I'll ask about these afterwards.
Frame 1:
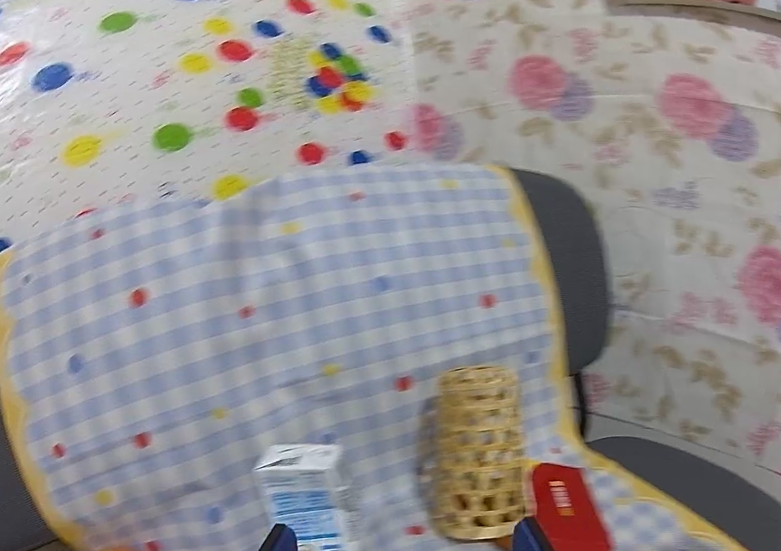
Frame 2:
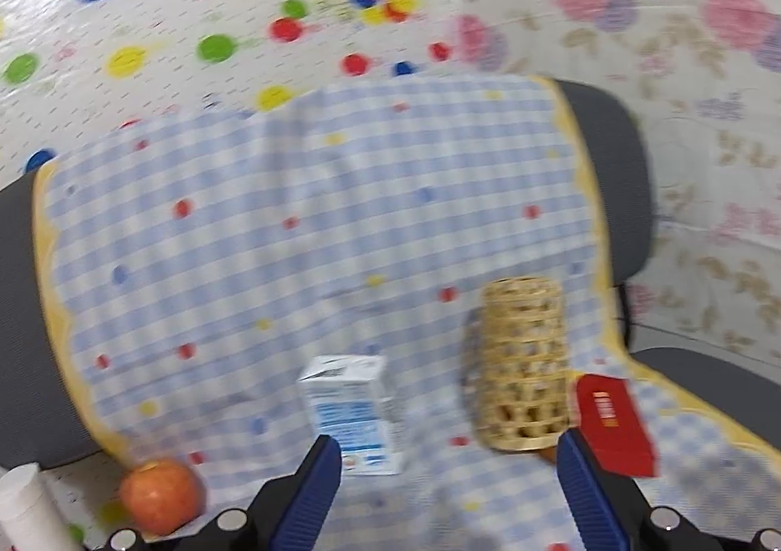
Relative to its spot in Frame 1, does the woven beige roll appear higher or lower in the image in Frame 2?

higher

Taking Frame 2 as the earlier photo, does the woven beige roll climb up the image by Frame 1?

no

